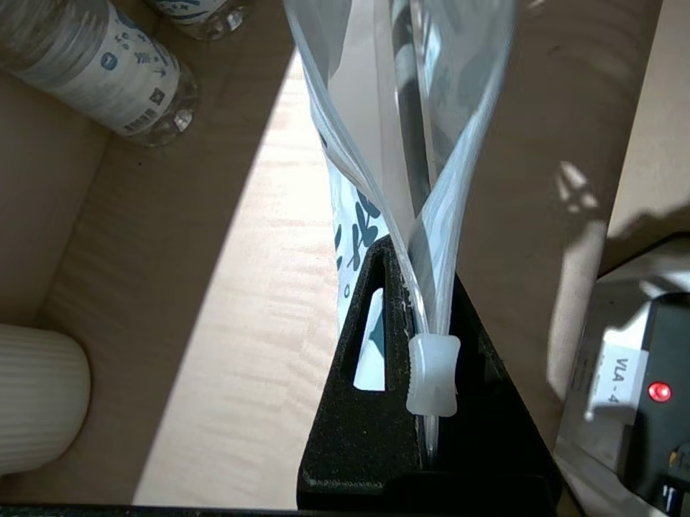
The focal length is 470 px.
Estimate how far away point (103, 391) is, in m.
0.30
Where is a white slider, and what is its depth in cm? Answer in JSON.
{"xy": [432, 374], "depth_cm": 7.6}
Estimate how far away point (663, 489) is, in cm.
60.7
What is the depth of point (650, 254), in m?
0.66
